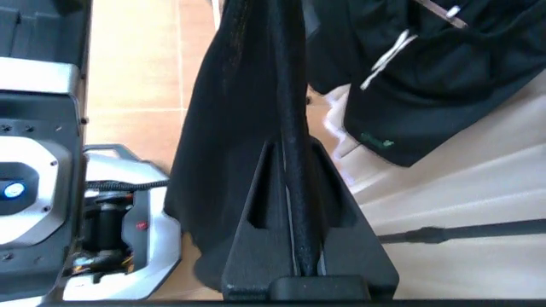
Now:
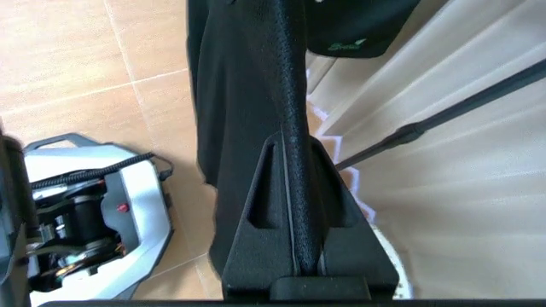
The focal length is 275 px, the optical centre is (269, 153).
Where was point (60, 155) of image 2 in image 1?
[103, 162]
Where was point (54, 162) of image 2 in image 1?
[96, 167]
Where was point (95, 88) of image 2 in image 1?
[148, 107]
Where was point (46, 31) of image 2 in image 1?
[124, 50]
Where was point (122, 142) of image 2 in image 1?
[158, 164]
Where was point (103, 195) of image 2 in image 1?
[128, 209]
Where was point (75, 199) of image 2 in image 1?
[102, 206]
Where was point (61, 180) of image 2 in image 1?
[97, 185]
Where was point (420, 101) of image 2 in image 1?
[447, 197]
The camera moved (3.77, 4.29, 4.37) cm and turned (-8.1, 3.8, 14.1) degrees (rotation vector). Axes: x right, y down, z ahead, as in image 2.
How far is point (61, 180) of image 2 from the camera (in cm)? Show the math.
Same point in image 1: (97, 185)
Lens distortion: small
With the camera's turn undone = (97, 185) rotated by (8.1, -3.8, -14.1) degrees = (83, 191)
Shift in x = 83 − 61 = 22 px
Pixels from centre = 83 − 269 = -186 px
Depth = (focal length × move right − pixels from centre × move ahead) ÷ shift = (275 × 3.77 − (-186) × 4.37) ÷ 22 = (1036.75 − (-812.82)) ÷ 22 = 1849.57 ÷ 22 = 84.1 cm
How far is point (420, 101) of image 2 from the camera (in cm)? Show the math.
Same point in image 1: (447, 197)
Lens distortion: small
With the camera's turn undone = (447, 197) rotated by (8.1, -3.8, -14.1) degrees = (422, 117)
Shift in y = 117 − 101 = 16 px
Pixels from centre = 117 − 153 = -36 px
Depth = (focal length × move down − pixels from centre × move ahead) ÷ shift = (275 × 4.29 − (-36) × 4.37) ÷ 16 = (1179.75 − (-157.32)) ÷ 16 = 1337.07 ÷ 16 = 83.6 cm
